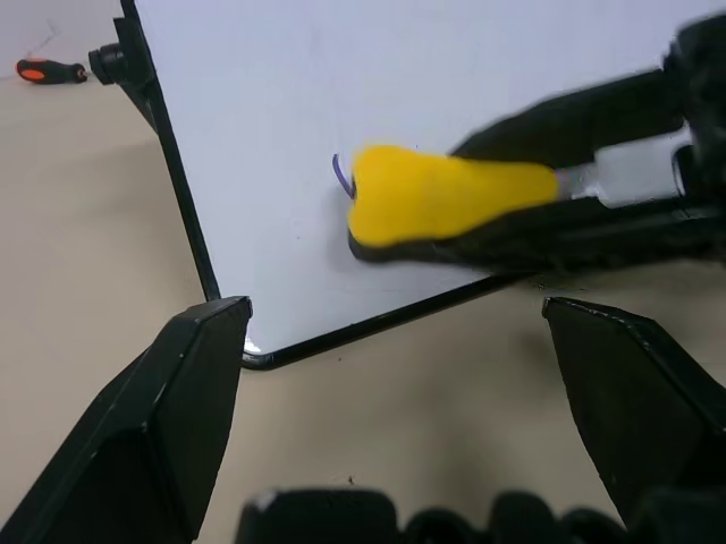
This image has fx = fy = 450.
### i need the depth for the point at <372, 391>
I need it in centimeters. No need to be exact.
14cm

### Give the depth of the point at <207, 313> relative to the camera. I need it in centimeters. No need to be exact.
8cm

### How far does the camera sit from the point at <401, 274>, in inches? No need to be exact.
6in

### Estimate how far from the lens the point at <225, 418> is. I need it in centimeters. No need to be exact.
8cm

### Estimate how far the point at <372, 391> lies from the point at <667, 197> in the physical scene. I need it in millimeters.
100mm

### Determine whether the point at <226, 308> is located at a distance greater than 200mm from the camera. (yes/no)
no

